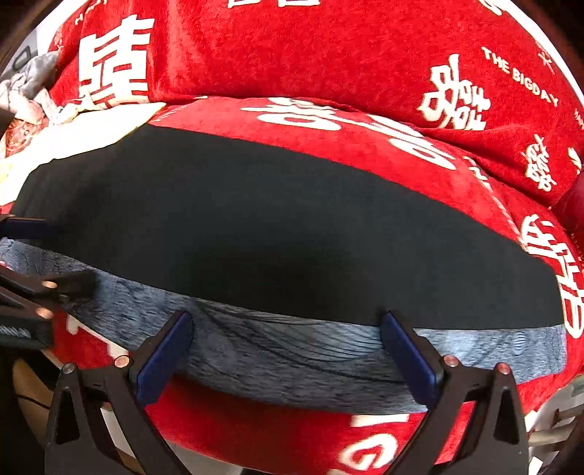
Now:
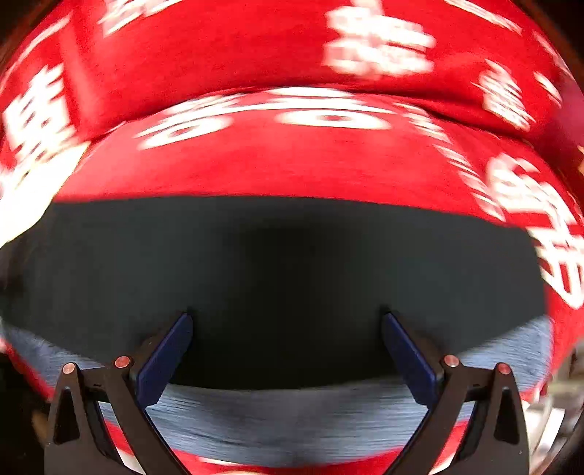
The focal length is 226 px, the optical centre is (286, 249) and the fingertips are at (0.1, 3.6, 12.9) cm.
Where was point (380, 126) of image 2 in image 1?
[453, 168]
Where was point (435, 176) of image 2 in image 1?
[491, 214]
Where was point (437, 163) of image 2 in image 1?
[492, 205]
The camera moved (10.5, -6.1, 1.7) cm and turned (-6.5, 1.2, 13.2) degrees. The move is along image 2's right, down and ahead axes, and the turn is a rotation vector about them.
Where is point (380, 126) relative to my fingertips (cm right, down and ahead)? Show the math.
Match in image 1: (453, 168)
Lens distortion: too large to triangulate
Depth by eye ≈ 24.3 cm
Right of the camera ≈ 12.3 cm
Down from the camera ≈ -16.0 cm
Offset = (right, down, depth) - fingertips = (12.3, -16.0, 24.3) - (0.1, 3.6, 12.9) = (12.2, -19.6, 11.4) cm
Between the fingers? no
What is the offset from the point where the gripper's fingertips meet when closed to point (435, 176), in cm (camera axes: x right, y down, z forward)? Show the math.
Match in image 1: (491, 214)
Lens distortion: too large to triangulate
Depth by eye ≈ 19.3 cm
Right of the camera ≈ 16.0 cm
Down from the camera ≈ -7.8 cm
Offset = (right, down, depth) - fingertips = (16.0, -7.8, 19.3) - (0.1, 3.6, 12.9) = (15.9, -11.4, 6.4) cm
Between the fingers? no
